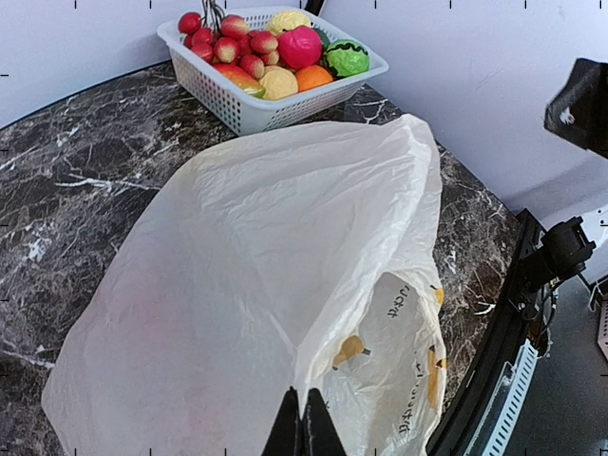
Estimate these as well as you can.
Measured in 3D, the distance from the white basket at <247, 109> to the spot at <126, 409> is 358 mm.
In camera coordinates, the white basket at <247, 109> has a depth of 386 mm.
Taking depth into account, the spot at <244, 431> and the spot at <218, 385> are 48 mm apart.
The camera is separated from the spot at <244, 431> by 245 mm.
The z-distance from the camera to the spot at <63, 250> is 296 mm.
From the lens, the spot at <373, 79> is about 750 mm away.
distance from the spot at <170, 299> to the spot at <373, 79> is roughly 715 mm
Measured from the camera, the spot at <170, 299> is 290 mm away.
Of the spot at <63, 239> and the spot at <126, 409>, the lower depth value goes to the spot at <126, 409>.
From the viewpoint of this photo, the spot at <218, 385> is 261 mm away.
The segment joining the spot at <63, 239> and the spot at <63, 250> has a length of 13 mm.
